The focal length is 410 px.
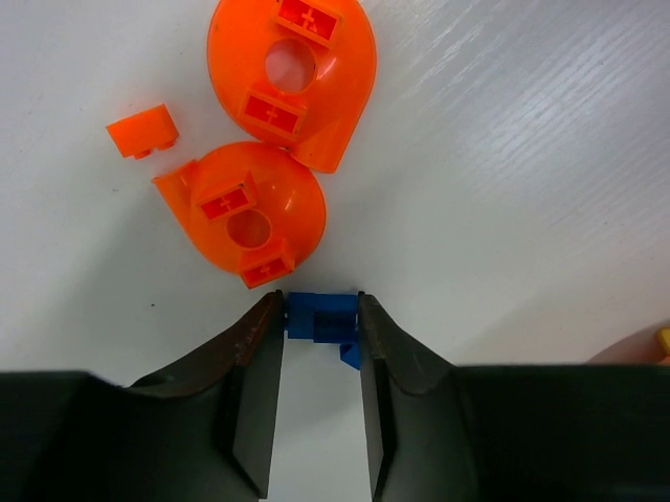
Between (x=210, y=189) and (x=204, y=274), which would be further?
(x=204, y=274)

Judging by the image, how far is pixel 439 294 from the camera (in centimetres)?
15.4

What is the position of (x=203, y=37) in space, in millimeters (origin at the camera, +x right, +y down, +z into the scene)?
(-37, -59, 111)

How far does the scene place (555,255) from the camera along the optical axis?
0.485 feet

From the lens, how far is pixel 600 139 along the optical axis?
12.9 cm

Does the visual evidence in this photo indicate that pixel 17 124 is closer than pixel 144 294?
Yes

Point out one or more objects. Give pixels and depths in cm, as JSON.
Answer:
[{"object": "white table", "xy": [503, 157], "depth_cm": 13.0}, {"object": "smooth plastic blue brick", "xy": [319, 316], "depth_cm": 14.5}]

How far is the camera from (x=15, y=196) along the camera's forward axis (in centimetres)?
12.9

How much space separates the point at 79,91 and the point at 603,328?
8.01 inches

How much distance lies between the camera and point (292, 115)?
10.6 cm

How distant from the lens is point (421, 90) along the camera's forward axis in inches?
4.73

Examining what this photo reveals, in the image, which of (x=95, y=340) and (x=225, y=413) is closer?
(x=225, y=413)

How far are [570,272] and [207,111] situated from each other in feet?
0.451

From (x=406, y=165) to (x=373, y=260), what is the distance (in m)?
0.036

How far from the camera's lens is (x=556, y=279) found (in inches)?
6.02

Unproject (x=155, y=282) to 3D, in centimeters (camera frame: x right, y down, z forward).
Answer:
(-6.6, 1.1, 14.6)

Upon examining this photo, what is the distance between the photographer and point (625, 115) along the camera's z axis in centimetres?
12.6

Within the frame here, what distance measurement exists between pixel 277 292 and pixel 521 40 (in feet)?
0.357
